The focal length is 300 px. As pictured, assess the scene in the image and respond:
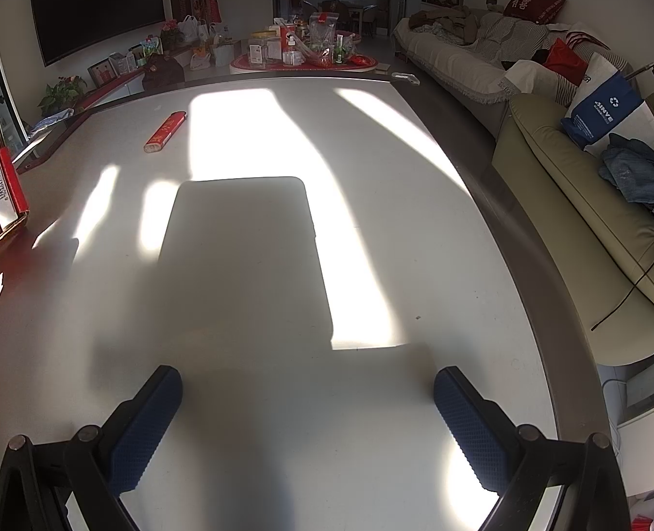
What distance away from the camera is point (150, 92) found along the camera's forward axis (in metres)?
0.343

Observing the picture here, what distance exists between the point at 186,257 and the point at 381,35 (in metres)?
5.649

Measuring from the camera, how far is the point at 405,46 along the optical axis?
8.121 ft

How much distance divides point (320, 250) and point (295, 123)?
0.151 metres

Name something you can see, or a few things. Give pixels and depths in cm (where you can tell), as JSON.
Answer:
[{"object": "red carton", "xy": [1, 169]}, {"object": "low red tray", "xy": [305, 59], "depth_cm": 113.2}, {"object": "beige sofa", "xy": [601, 226]}, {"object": "lighter", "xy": [166, 131], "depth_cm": 20.9}]

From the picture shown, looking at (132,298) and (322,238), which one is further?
(322,238)

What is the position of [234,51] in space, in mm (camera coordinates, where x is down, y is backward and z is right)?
(-2529, -2708, -1023)

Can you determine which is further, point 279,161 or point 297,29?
point 297,29

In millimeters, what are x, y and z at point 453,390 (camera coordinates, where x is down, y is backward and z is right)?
(41, -86, 43)

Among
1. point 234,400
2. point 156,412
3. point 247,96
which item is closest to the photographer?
point 156,412

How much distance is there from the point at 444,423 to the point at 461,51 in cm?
242.6

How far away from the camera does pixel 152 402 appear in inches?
2.85

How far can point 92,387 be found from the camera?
0.279 feet

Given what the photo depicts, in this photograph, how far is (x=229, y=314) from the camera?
11.6cm

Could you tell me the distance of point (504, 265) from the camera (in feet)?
0.482

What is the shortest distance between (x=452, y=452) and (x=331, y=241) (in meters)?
0.107

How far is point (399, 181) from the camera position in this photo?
0.606 ft

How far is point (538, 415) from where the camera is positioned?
0.307 ft
